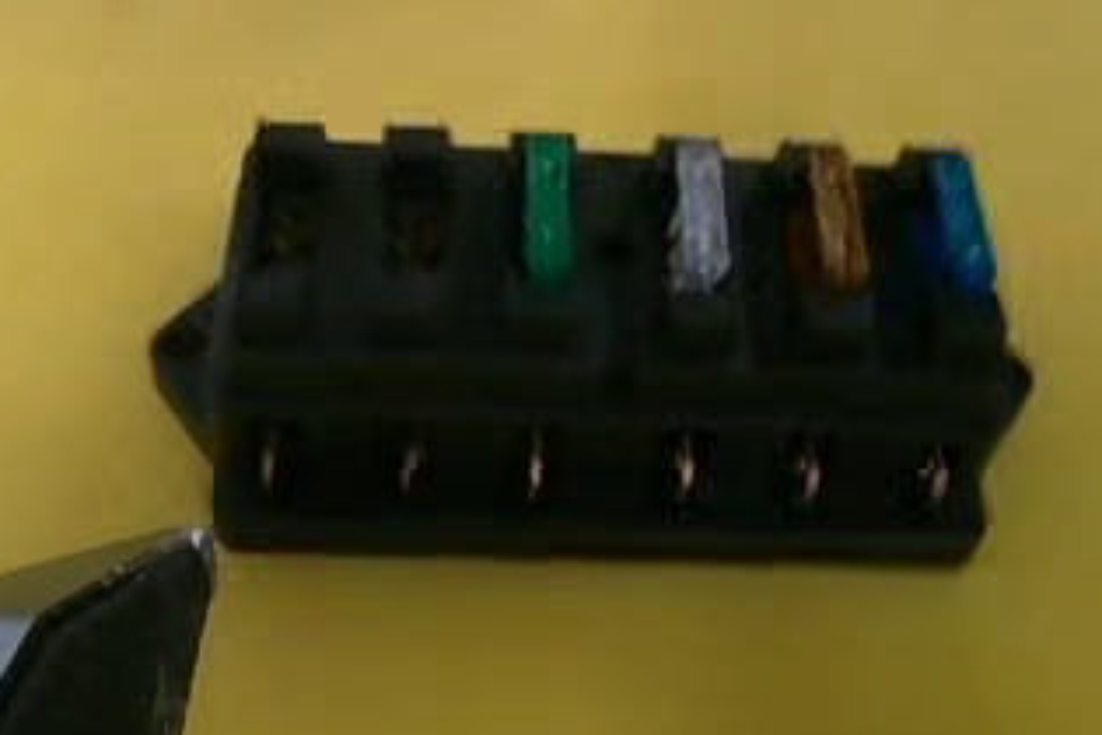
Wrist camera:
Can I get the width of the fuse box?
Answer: about 4.9cm
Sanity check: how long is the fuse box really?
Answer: about 10.5cm
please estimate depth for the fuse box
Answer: about 15.8cm
